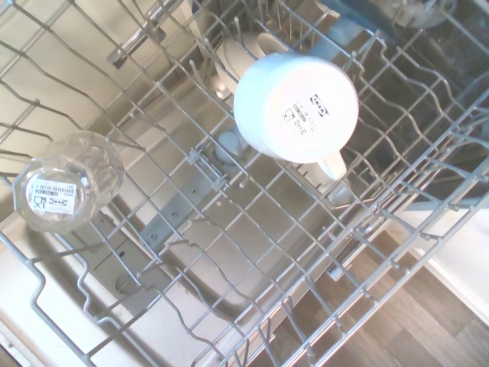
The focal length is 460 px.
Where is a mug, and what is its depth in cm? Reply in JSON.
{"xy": [296, 106], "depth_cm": 37.0}
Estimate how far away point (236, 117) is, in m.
0.43
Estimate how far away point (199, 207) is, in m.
0.53
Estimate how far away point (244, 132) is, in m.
0.43
